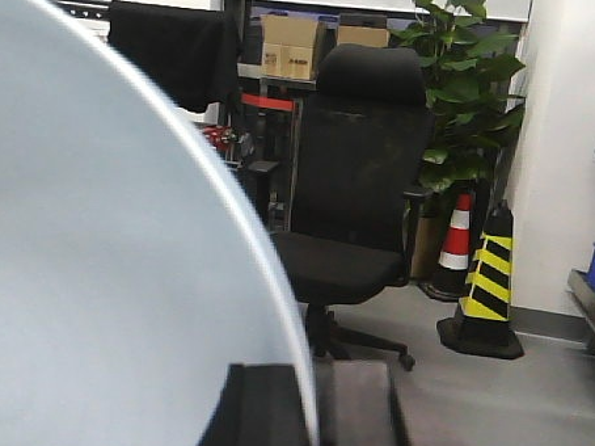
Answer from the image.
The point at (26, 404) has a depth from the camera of 6.2 in.
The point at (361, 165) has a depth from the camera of 92.5 in.
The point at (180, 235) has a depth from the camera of 5.3 in.
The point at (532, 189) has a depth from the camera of 107.4 in.
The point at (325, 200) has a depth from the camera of 93.8 in.
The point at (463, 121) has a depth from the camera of 114.9 in.
